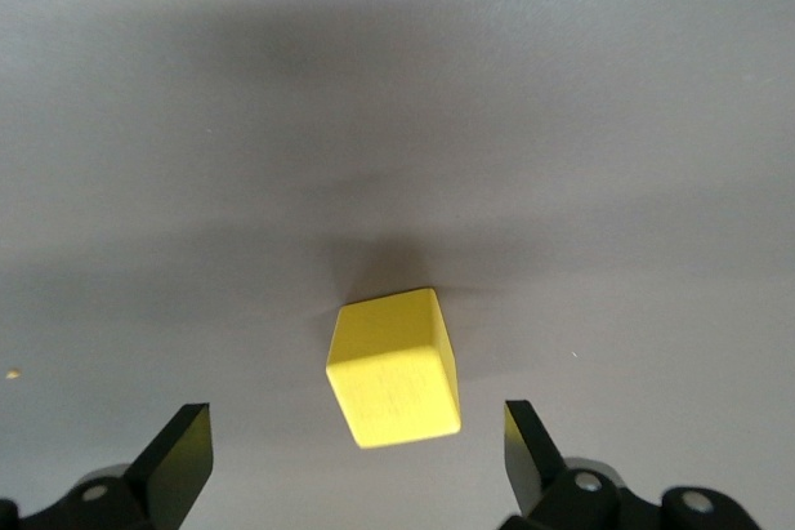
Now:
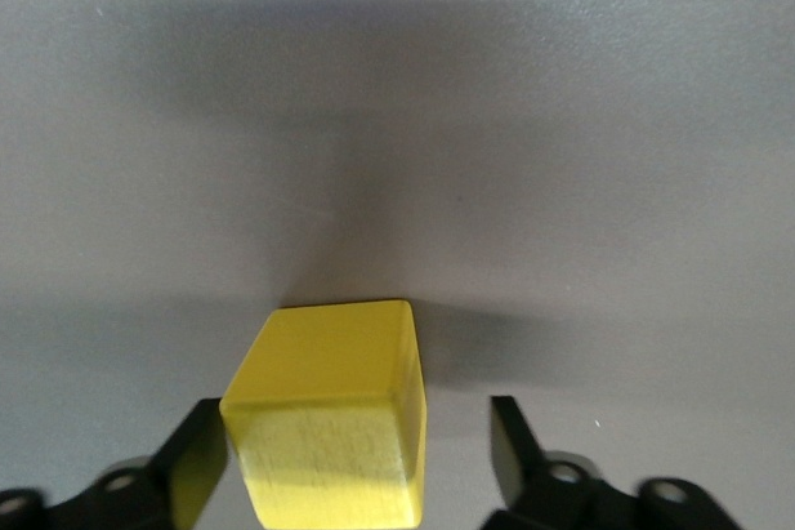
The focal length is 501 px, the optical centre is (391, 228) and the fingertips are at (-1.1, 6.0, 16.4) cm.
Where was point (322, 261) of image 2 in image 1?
[370, 269]
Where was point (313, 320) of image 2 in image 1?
[371, 309]
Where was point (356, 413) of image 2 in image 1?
[412, 362]
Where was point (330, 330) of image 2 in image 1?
[384, 315]
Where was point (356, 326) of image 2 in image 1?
[401, 310]
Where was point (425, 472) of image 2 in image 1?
[459, 398]
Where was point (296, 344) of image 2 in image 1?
[364, 327]
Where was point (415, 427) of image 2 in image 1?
[449, 368]
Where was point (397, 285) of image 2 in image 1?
[423, 278]
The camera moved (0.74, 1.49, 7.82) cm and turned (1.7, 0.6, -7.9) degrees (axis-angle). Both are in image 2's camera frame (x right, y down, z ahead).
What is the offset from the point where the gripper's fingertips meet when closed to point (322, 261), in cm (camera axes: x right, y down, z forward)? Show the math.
Same point in image 1: (370, 269)
Lens distortion: small
Without the rotation = (370, 269) rotated by (-1.7, -0.6, 7.9) degrees = (358, 280)
Disparity in x = 358 − 322 = 36 px
Pixels from centre = 358 − 391 = -33 px
Depth = (focal length × move right − pixels from centre × move ahead) / disparity = (501 × 0.74 − (-33) × 7.82) / 36 = (370.74 − (-258.06)) / 36 = 628.8 / 36 = 17.5 cm
Right of the camera = (x − centre x) × depth / focal length = (322 − 391) × 17.5 / 501 = -2.4 cm
Down from the camera = (y − centre y) × depth / focal length = (261 − 228) × 17.5 / 501 = 1.2 cm
Offset = (right, down, depth) − fingertips = (-2.4, 1.2, 17.5) − (-1.1, 6.0, 16.4) = (-1.3, -4.8, 1.1) cm
Between the fingers? no
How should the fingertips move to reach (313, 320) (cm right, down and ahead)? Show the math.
Same point in image 1: (371, 309)
Lens distortion: small
Without the rotation = (371, 309) rotated by (-1.7, -0.6, 7.9) degrees = (354, 320)
Disparity in x = 354 − 313 = 41 px
Pixels from centre = 354 − 391 = -37 px
Depth = (focal length × move right − pixels from centre × move ahead) / disparity = (501 × 0.74 − (-37) × 7.82) / 41 = (370.74 − (-289.34)) / 41 = 660.08 / 41 = 16.1 cm
Right of the camera = (x − centre x) × depth / focal length = (313 − 391) × 16.1 / 501 = -2.5 cm
Down from the camera = (y − centre y) × depth / focal length = (320 − 228) × 16.1 / 501 = 3.0 cm
Offset = (right, down, depth) − fingertips = (-2.5, 3.0, 16.1) − (-1.1, 6.0, 16.4) = (-1.4, -3.0, -0.3) cm
Between the fingers? no
